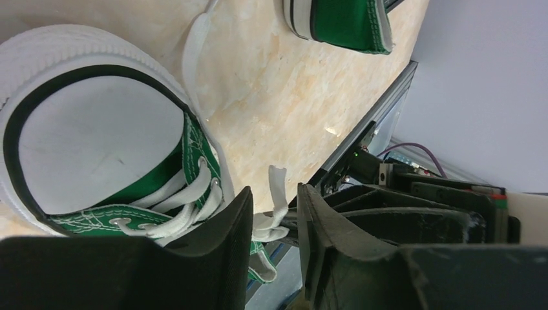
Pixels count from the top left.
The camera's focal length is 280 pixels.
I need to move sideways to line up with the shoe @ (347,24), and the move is 4.8 centimeters to the right.
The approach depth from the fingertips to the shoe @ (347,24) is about 11.5 centimeters.
